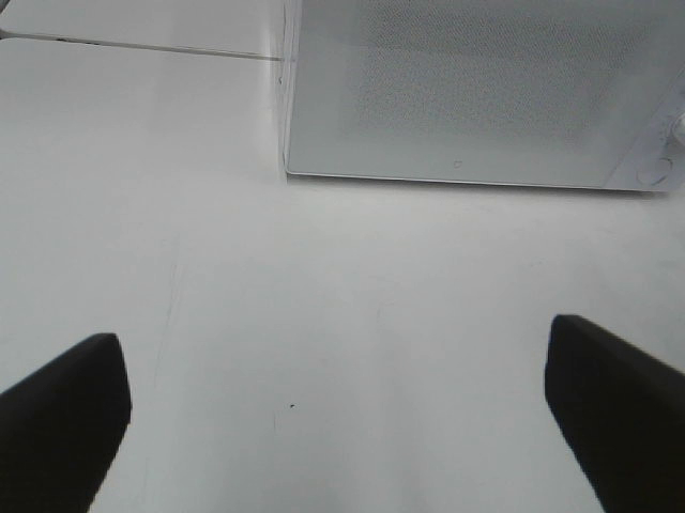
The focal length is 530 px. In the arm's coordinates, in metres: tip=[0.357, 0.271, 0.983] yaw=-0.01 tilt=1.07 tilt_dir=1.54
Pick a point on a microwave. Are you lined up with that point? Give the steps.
Microwave: at (482, 86)
Spot straight below the gripper: below the image
Error right in the image ≈ 0.114 m
Error up in the image ≈ 0.291 m
Image right, in the arm's axes = (cos(yaw), sin(yaw)) = (cos(-0.01), sin(-0.01)) = (1.000, -0.010)
Image up, in the arm's axes = (-sin(yaw), cos(yaw)) = (0.010, 1.000)
Move = error right × image right + error up × image up = 0.114 × (1.000, -0.010) + 0.291 × (0.010, 1.000) = (0.117, 0.290) m
Goal = tip + move = (0.357, 0.271) + (0.117, 0.290) = (0.474, 0.561) m
Length of the move = √(0.117² + 0.290²) = 0.313 m
Lined up (within 0.02 m)? 0.313 ≥ 0.02, so no
